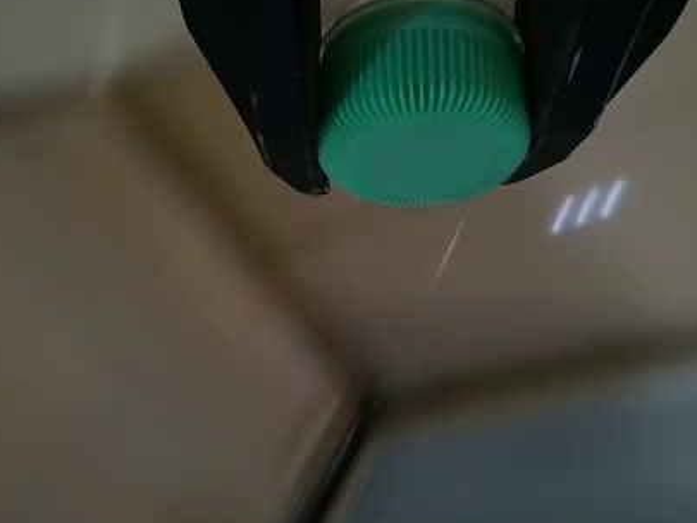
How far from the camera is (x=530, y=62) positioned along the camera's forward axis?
0.083m

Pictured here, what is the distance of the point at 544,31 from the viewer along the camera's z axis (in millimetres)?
78

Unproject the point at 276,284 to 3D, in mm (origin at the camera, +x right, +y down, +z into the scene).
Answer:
(-93, 30, 887)

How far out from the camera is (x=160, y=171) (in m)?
0.878

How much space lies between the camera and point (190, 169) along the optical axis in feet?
2.827

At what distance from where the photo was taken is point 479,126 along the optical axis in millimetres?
82

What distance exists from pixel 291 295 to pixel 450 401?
0.798 feet

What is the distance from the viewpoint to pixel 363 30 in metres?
0.083

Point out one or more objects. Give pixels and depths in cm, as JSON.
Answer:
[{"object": "green cap", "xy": [424, 109], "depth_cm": 8.0}]

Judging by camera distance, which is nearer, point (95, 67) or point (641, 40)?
point (641, 40)

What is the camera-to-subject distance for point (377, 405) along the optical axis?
35.90 inches

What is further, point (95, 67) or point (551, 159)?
point (95, 67)

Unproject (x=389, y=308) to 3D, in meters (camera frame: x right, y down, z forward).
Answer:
(0.052, 0.058, 0.849)

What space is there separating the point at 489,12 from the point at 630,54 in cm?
1.9

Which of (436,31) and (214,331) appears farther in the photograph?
(214,331)

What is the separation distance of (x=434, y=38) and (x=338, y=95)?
13 millimetres

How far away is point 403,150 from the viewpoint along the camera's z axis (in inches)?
3.36

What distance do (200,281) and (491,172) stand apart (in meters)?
0.781
